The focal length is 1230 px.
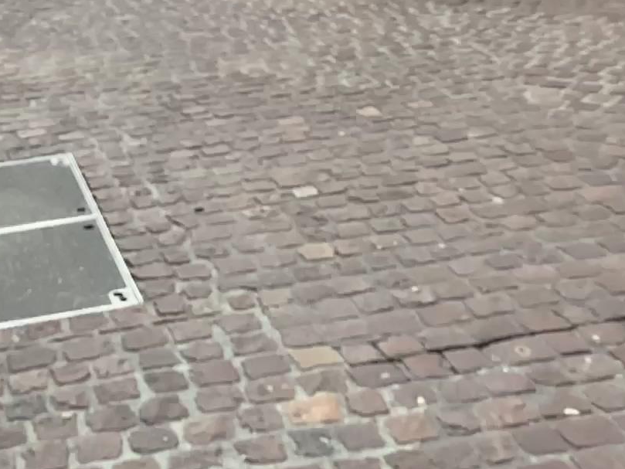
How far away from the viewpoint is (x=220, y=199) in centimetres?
372

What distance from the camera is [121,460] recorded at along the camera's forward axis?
7.84 feet

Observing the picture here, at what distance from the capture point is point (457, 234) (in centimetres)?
340

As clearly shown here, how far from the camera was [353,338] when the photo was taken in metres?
2.84

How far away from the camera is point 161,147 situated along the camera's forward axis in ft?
14.0

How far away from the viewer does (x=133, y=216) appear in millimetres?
3614

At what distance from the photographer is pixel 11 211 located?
12.1 ft

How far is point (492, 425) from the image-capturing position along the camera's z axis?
2.49 metres
